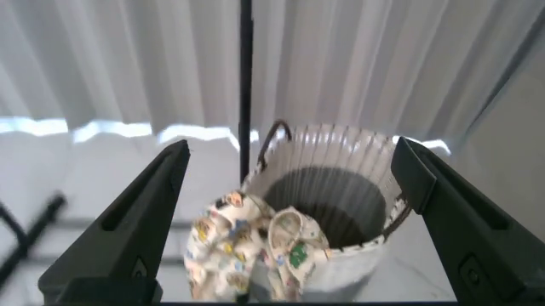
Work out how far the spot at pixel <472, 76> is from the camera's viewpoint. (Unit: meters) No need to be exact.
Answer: 1.28 m.
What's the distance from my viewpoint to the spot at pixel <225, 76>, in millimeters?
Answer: 1271 mm.
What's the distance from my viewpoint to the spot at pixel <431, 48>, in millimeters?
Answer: 1177 mm.
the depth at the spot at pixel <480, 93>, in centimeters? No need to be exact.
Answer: 132 cm.
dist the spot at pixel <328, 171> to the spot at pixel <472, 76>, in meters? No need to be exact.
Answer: 0.98 m.
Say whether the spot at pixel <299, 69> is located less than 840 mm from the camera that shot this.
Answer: No.
